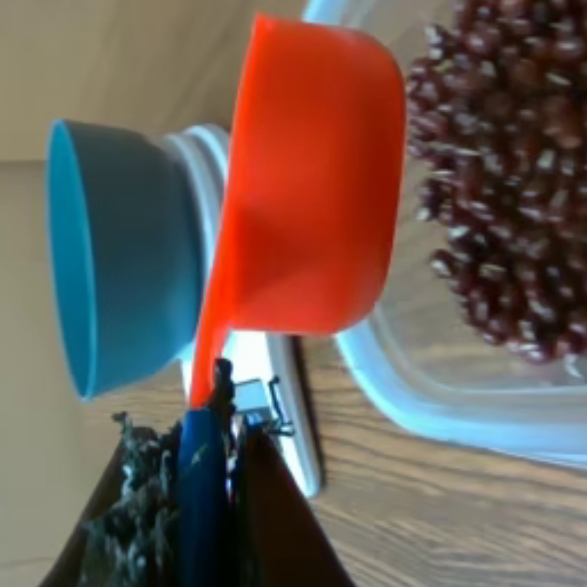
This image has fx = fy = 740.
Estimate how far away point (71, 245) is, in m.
0.517
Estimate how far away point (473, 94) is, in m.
0.186
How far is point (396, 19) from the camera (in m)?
0.188
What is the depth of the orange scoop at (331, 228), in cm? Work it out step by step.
Physical size ≈ 2.8 cm
Opposite edges: (225, 210), (391, 239)
Size in the image = √((391 - 225)² + (239 - 210)²) = 169 px
Distance = focal length × physical size / size in the image = 740 × 2.8 / 169 = 12.3 cm
